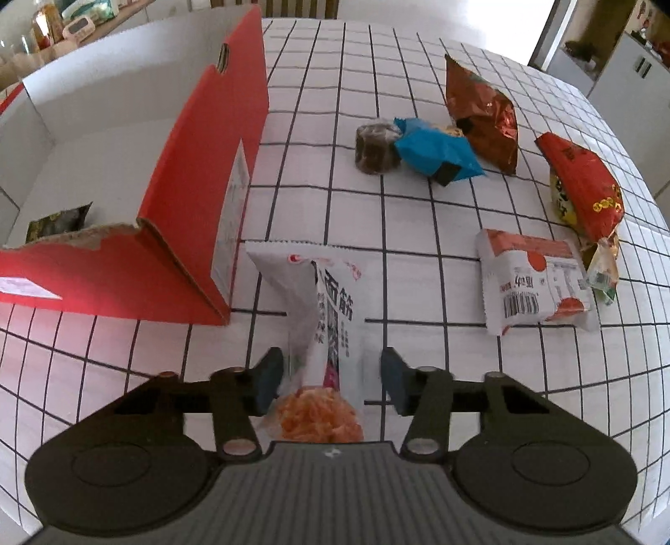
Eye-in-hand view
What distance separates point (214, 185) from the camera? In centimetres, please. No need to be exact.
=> Point (214, 185) appears at a camera distance of 13 cm.
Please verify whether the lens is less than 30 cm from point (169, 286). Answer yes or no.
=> Yes.
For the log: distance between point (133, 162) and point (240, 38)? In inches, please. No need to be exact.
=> Measured in 3D, the distance from point (133, 162) to point (240, 38) is 6 in.
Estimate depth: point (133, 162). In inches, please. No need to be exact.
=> From the viewpoint of this photo, point (133, 162) is 8 in away.
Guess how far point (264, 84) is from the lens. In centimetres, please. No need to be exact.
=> Point (264, 84) sits 21 cm from the camera.
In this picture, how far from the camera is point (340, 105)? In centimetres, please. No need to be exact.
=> From where the picture was taken, point (340, 105) is about 26 cm away.
